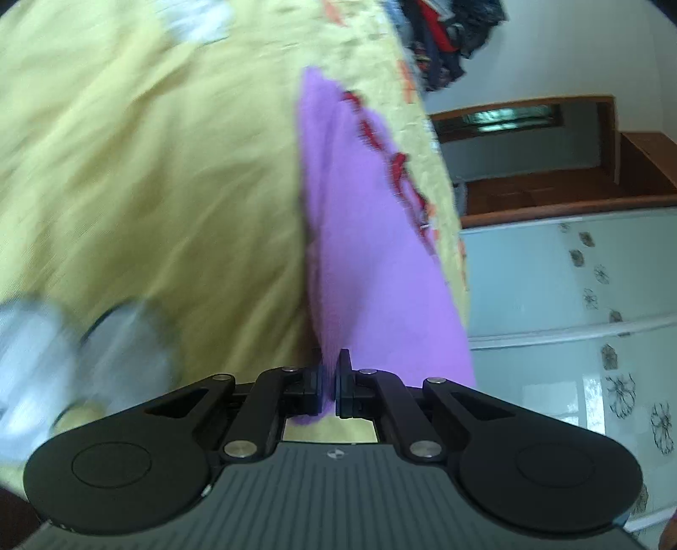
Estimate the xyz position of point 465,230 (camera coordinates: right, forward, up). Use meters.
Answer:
(0.750, 1.686, 0.307)

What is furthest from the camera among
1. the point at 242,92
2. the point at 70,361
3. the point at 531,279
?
the point at 531,279

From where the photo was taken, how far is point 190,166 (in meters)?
0.118

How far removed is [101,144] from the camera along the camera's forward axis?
0.259 ft

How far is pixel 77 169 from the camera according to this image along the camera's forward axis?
7.2 cm

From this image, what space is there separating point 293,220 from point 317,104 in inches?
3.90

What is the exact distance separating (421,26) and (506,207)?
5.038 ft

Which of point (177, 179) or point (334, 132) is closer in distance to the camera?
point (177, 179)

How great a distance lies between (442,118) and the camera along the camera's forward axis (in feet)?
7.243

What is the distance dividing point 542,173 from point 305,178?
3176 mm

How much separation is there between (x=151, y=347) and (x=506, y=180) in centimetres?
315.4

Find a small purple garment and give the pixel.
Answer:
[360,237]

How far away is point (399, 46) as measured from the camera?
1.917 feet

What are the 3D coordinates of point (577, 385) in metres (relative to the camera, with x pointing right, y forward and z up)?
(0.849, 0.815, -0.353)

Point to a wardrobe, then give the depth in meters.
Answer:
(571, 317), 1.013 meters

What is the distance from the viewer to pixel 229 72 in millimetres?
135

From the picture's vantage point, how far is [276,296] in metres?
0.165

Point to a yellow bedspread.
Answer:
[148,169]

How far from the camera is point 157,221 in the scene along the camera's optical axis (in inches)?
4.07

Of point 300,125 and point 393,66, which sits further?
point 393,66
